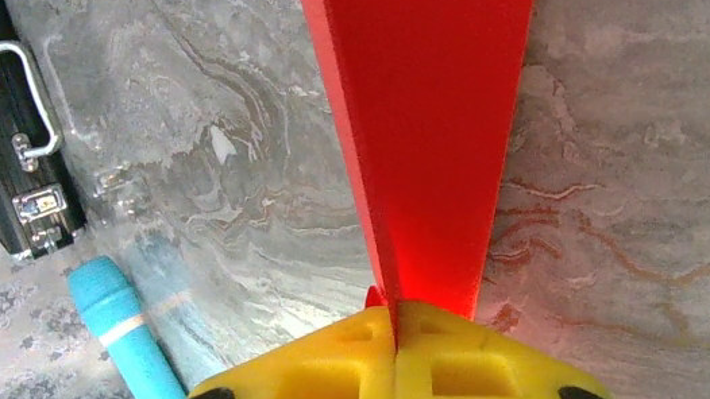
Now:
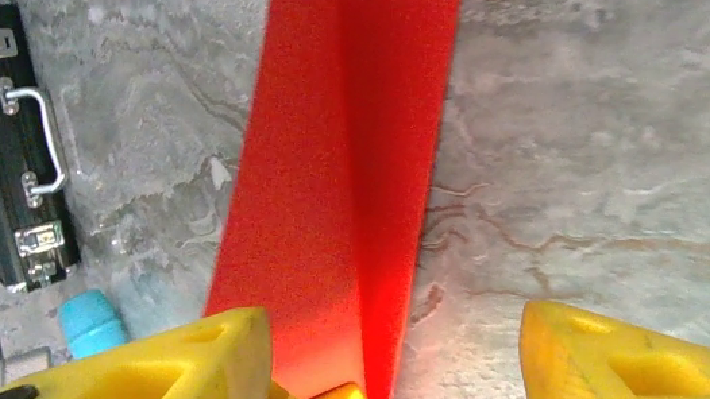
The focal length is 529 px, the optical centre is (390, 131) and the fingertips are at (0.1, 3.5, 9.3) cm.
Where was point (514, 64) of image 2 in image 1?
[657, 13]
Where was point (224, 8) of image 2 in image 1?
out of view
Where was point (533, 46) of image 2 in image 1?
out of view
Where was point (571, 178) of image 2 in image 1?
out of view
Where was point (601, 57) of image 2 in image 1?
out of view
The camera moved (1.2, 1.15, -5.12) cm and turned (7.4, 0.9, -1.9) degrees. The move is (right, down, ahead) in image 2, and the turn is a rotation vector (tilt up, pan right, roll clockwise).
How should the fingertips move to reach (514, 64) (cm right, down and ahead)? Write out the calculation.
In image 1: (657, 13)
Lens distortion: small
With the camera's turn undone = (657, 13) rotated by (-7.4, -0.9, 1.9) degrees = (644, 92)
Parallax in x = 644 − 514 = 130 px
Pixels from centre = 644 − 390 = 254 px
Depth = (focal length × move right − pixels from centre × move ahead) / parallax = (529 × 1.2 − 254 × (-5.12)) / 130 = (634.8 − (-1300.48)) / 130 = 1935.28 / 130 = 14.9 cm
Right of the camera = (x − centre x) × depth / focal length = (514 − 390) × 14.9 / 529 = 3.5 cm
Down from the camera = (y − centre y) × depth / focal length = (64 − 131) × 14.9 / 529 = -1.9 cm
From the fingertips = (right, down, depth) − fingertips = (3.5, -1.9, 14.9) − (0.1, 3.5, 9.3) = (3.4, -5.4, 5.6) cm
Between the fingers? no
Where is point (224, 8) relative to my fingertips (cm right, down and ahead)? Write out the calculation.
In image 1: out of view, so can't triangulate
Depth by eye ≈ 24.9 cm
Right of the camera = (x − centre x) × depth / focal length = (224 − 390) × 24.9 / 529 = -7.8 cm
Down from the camera = (y − centre y) × depth / focal length = (8 − 131) × 24.9 / 529 = -5.8 cm
From the fingertips = (right, down, depth) − fingertips = (-7.8, -5.8, 24.9) − (0.1, 3.5, 9.3) = (-7.9, -9.3, 15.6) cm
Between the fingers? no
